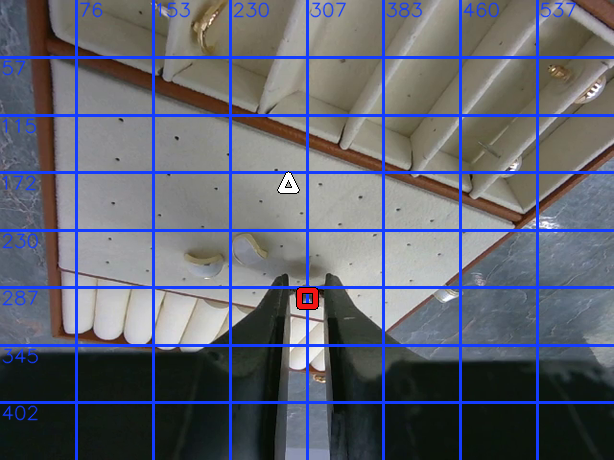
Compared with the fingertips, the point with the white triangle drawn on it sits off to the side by 0.6 centimeters to the left.
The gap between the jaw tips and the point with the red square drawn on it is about 0.9 centimeters.
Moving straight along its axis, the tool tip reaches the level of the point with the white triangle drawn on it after 0.5 centimeters.
